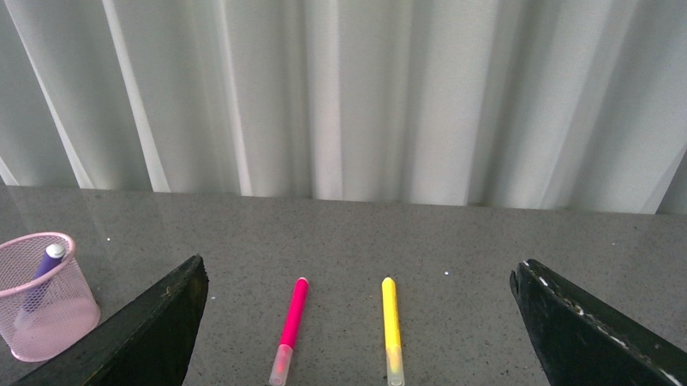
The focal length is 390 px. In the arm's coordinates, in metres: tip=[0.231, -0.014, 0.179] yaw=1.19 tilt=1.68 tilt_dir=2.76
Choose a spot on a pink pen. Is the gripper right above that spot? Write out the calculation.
Pink pen: at (284, 360)
Going straight down, the gripper lands: below the picture
Gap right in the picture ≈ -0.054 m
Gap up in the picture ≈ 0.189 m
Picture right, in the arm's axes = (cos(yaw), sin(yaw)) = (cos(1.19), sin(1.19)) = (0.372, 0.928)
Picture up, in the arm's axes = (-sin(yaw), cos(yaw)) = (-0.928, 0.372)
Move = gap right * picture right + gap up * picture up = -0.054 * (0.372, 0.928) + 0.189 * (-0.928, 0.372) = (-0.195, 0.020) m
Goal = tip + move = (0.231, -0.014) + (-0.195, 0.020) = (0.036, 0.006) m
Length of the move = sqrt((-0.195)^2 + 0.020^2) = 0.196 m
Lined up (within 0.02 m)? 0.196 >= 0.02, so no
